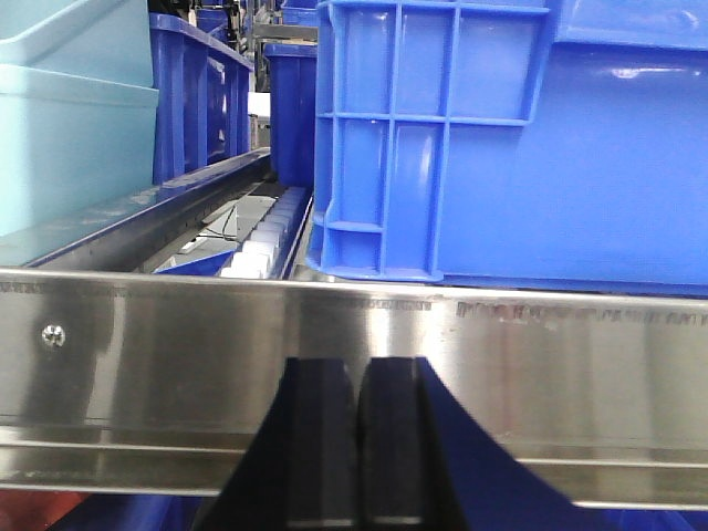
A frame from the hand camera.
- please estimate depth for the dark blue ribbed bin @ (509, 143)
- Roughly 26.9 centimetres.
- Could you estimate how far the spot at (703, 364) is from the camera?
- Roughly 22.6 centimetres.
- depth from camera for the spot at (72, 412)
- Roughly 22.1 centimetres from the viewpoint.
